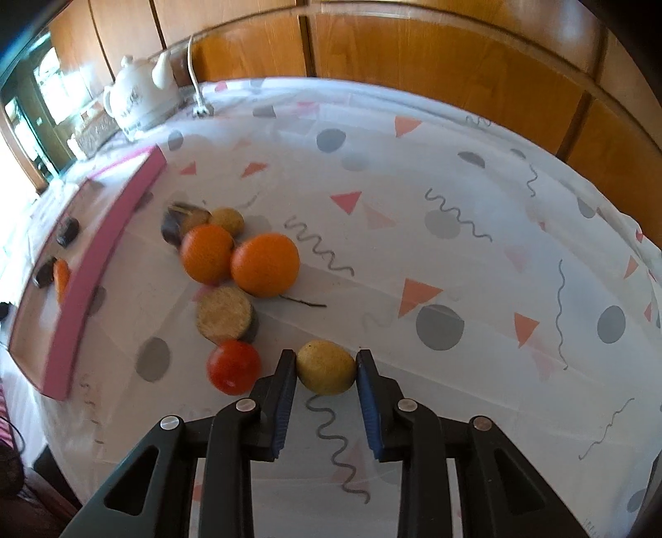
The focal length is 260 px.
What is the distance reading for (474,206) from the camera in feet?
0.602

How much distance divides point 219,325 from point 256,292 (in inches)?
1.11

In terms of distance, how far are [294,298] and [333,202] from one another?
89mm

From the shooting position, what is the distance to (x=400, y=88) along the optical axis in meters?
0.258

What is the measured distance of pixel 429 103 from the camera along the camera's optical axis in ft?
0.805

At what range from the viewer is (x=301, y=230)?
0.185 m

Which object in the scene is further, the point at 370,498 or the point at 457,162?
the point at 457,162

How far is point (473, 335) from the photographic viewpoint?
0.138m

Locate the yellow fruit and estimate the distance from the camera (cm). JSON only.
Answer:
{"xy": [326, 366], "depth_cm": 10.9}

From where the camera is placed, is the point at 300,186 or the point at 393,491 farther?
the point at 300,186

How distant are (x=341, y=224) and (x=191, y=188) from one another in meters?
0.164

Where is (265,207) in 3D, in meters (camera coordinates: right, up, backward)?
(-0.050, 0.068, -0.200)

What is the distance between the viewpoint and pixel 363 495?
0.331ft

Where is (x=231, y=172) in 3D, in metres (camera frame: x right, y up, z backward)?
(-0.095, 0.117, -0.226)

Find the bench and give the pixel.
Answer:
(441, 69)

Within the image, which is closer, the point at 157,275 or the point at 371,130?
the point at 157,275

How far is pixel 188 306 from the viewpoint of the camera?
0.521 ft

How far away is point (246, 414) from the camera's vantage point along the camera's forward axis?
0.072m

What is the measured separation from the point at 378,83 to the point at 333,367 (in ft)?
1.201

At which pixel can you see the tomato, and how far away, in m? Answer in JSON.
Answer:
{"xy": [234, 365], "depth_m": 0.118}
